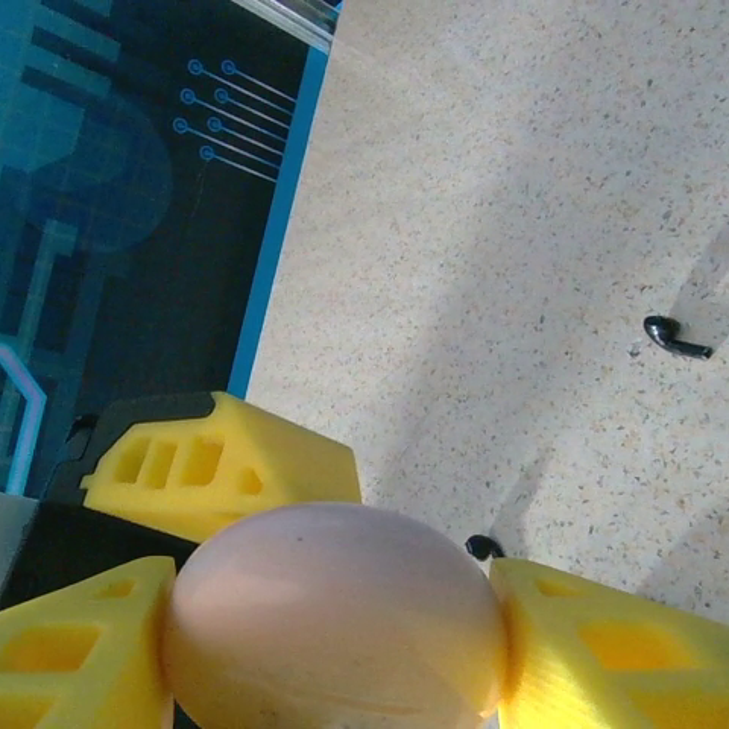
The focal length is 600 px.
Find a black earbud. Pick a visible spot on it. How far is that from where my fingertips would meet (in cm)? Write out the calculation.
Where the fingertips would meet: at (336, 591), depth ≈ 9.3 cm
Black earbud: at (661, 327), depth ≈ 28.2 cm
Ahead = object depth - fingertip depth = 28.2 - 9.3 = 18.9 cm
Right of the fingertips ≈ 15.8 cm
Down from the fingertips ≈ -5.5 cm
Total distance = sqrt(ahead^2 + right^2 + down^2) = sqrt(18.9^2 + 15.8^2 + (-5.5)^2) = 25.2 cm
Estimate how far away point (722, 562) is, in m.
0.249
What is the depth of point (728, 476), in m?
0.254
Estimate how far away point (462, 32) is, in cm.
48.9
